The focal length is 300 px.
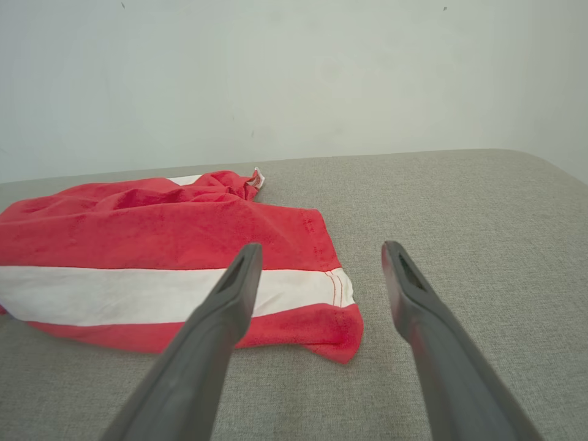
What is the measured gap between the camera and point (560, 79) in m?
0.551

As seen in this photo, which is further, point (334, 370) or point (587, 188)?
point (587, 188)

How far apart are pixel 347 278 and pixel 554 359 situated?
14.5 centimetres

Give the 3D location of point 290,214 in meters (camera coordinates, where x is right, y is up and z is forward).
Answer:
(-0.002, 0.005, 0.265)

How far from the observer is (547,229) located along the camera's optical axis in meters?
0.254

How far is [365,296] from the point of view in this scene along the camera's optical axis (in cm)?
21.8

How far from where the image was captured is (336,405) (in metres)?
0.162

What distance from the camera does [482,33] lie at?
538 mm

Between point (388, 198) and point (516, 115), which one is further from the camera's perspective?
point (516, 115)

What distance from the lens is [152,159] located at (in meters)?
0.729

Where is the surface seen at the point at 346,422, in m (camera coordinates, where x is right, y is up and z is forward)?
(0.029, -0.113, 0.154)

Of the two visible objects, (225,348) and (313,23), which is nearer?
(225,348)

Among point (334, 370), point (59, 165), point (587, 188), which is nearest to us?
point (334, 370)

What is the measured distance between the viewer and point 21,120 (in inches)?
28.08

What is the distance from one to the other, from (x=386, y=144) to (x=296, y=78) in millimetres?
230

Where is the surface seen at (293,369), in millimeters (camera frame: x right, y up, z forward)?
(-1, -94, 184)

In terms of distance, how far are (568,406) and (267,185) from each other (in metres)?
0.347

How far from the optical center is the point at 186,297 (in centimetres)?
22.0

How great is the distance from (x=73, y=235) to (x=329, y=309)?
0.193 m

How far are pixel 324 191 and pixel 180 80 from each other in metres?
0.453

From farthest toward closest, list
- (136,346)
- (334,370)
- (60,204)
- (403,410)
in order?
(60,204)
(136,346)
(334,370)
(403,410)

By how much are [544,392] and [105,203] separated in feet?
1.118

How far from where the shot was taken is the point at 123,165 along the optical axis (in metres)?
0.742
